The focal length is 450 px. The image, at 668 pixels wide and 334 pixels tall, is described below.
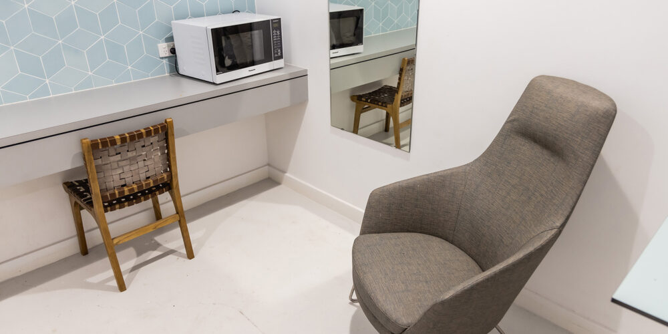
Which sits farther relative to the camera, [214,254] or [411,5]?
[214,254]

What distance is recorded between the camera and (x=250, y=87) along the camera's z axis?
2.48m

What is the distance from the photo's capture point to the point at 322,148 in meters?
2.82

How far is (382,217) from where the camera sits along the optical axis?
1843mm

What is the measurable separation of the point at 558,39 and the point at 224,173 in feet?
7.07

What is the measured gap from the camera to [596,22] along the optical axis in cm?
156

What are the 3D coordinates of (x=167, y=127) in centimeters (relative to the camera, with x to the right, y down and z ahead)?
(-76, -18, 207)

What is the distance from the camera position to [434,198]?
185 cm

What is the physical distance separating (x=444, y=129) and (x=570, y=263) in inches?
30.7

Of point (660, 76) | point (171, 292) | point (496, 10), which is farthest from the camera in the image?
point (171, 292)

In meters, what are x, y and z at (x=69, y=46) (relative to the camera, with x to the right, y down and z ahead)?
(-1.29, -0.59, 2.22)

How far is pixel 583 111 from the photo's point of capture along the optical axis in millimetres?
1437

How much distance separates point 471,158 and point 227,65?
1335 millimetres

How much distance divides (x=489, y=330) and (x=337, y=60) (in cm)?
157

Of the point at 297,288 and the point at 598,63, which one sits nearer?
the point at 598,63

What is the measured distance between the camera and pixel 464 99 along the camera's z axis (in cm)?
201

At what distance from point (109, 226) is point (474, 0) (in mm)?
2216

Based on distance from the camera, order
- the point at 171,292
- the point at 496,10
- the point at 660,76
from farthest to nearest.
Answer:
the point at 171,292, the point at 496,10, the point at 660,76

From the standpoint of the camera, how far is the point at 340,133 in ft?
8.71

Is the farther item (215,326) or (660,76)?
(215,326)

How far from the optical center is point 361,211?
8.86ft

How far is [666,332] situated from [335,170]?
5.75 feet

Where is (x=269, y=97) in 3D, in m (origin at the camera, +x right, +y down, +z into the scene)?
(-0.37, -0.40, 2.58)
